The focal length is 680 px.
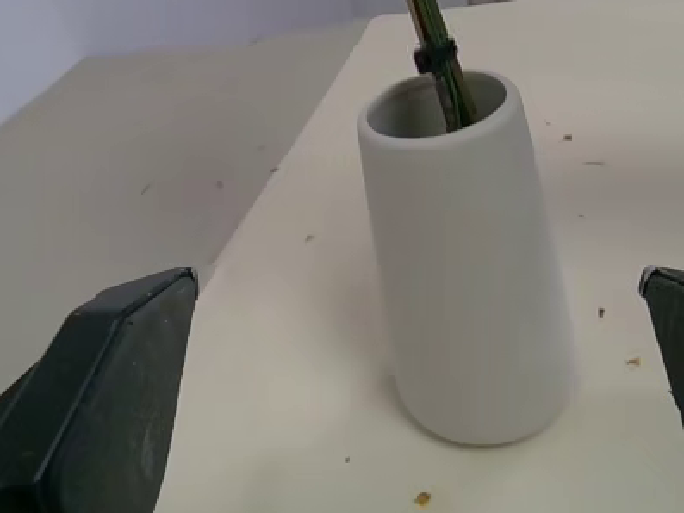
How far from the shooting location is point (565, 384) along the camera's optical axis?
27.8cm

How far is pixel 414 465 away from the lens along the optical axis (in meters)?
0.28

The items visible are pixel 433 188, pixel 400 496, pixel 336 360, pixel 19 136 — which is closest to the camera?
pixel 433 188

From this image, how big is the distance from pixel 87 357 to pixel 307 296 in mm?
317

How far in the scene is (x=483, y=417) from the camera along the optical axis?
0.868 ft

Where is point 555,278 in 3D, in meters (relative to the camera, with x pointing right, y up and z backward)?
(0.082, -0.008, -0.259)

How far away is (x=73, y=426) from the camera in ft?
0.21

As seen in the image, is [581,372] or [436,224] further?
[581,372]

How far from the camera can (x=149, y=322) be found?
8.3 cm

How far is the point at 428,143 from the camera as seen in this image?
20.8 centimetres

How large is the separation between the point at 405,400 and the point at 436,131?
114 mm

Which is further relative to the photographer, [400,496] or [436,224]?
[400,496]

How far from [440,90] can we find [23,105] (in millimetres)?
698

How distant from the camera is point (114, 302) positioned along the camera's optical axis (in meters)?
0.08

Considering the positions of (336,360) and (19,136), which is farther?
(19,136)

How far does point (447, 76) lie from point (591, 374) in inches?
5.93

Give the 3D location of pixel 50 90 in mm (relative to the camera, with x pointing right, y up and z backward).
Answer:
(-357, 205, -831)

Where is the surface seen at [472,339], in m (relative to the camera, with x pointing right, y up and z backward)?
(0.048, -0.030, -0.245)

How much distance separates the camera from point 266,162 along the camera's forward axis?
1.743ft

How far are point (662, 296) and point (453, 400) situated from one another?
0.17m

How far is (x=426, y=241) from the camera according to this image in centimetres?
22.5

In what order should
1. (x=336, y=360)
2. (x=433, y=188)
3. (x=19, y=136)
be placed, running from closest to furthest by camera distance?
(x=433, y=188), (x=336, y=360), (x=19, y=136)
